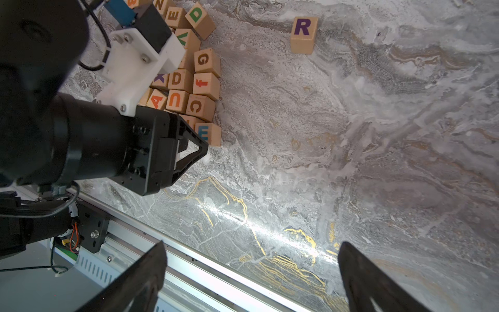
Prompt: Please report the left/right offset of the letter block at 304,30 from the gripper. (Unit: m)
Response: It comes to 0.068 m right.

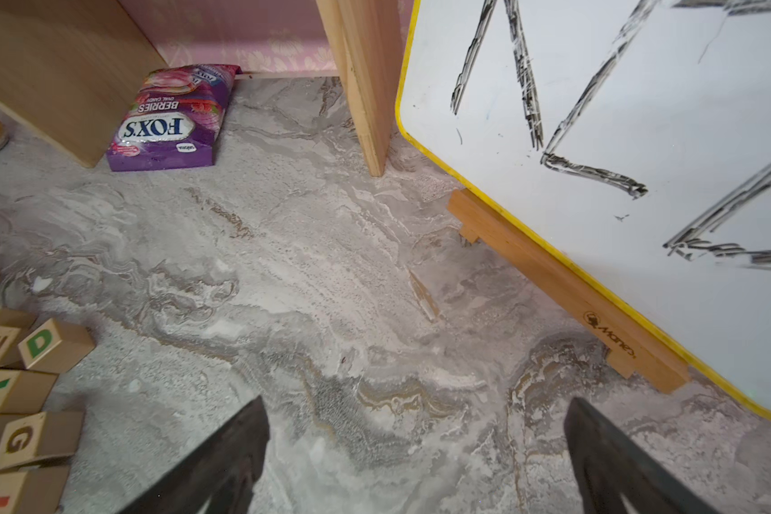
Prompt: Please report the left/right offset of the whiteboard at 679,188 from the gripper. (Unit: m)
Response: It comes to 0.147 m right.

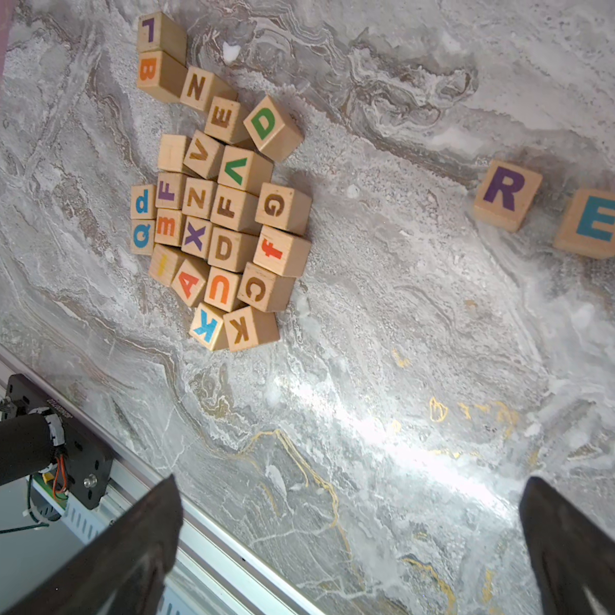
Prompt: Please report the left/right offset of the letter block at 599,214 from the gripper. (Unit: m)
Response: It comes to 0.136 m right.

